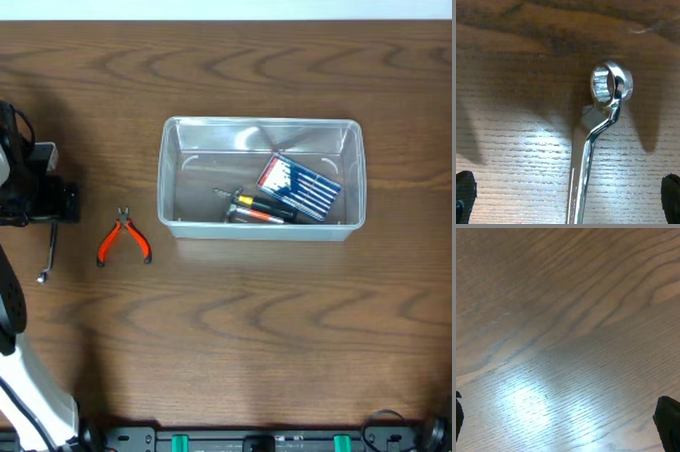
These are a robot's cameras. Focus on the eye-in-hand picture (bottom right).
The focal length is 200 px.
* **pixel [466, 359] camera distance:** 10.3 inches
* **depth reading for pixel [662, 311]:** 10.6 inches
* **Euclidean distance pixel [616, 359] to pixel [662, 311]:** 3.4 inches
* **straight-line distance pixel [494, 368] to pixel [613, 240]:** 8.7 inches
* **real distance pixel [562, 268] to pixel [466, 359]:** 6.8 inches
